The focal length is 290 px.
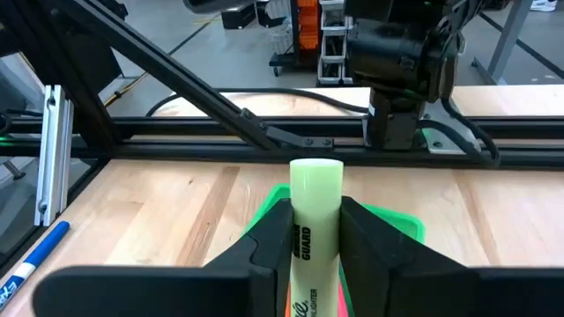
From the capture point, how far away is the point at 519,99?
1.020 feet

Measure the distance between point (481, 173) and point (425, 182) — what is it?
53mm

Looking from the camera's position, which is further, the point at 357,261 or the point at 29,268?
the point at 29,268

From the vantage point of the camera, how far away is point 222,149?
30.6cm

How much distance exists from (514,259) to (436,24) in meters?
0.17

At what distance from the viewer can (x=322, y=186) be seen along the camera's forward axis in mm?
91

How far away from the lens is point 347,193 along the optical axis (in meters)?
0.26

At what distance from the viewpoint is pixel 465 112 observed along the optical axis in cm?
31.3

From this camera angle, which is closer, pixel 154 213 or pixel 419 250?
pixel 419 250

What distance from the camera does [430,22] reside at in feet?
0.63

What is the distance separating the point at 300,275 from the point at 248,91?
35.4cm

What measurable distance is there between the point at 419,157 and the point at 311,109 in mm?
147

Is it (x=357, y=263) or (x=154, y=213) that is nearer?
(x=357, y=263)

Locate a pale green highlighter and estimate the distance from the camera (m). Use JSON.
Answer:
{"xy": [314, 231], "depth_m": 0.092}

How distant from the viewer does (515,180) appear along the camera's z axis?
0.25m

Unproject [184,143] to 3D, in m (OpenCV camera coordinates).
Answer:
(-0.111, -0.018, 0.321)

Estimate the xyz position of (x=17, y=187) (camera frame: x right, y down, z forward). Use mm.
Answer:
(-291, 30, 310)

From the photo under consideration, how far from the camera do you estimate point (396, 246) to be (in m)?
0.07
